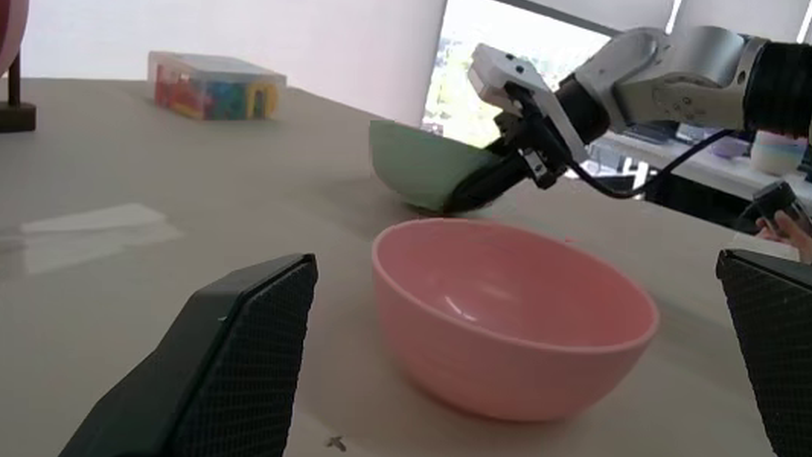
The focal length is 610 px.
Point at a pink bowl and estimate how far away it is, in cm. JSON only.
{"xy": [506, 319], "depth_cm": 33.6}
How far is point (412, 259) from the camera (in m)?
0.321
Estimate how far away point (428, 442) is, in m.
0.237
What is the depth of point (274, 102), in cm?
72.9
